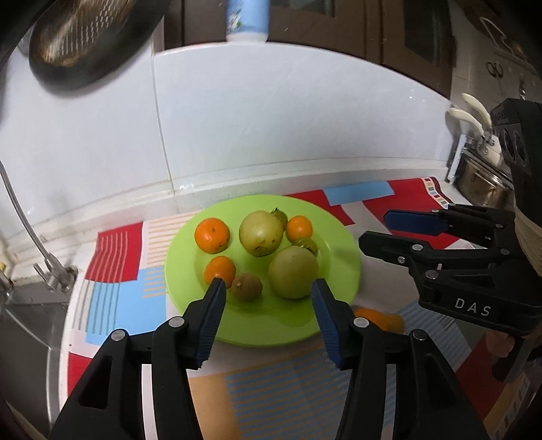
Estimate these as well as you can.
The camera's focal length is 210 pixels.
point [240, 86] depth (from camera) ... 21.9 cm
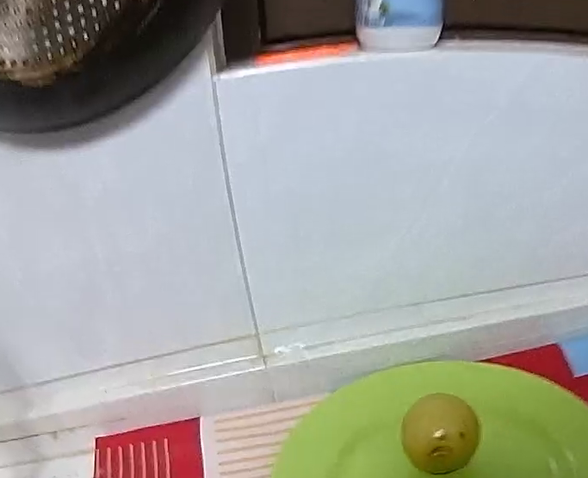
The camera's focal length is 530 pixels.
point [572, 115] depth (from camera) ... 34.4 cm
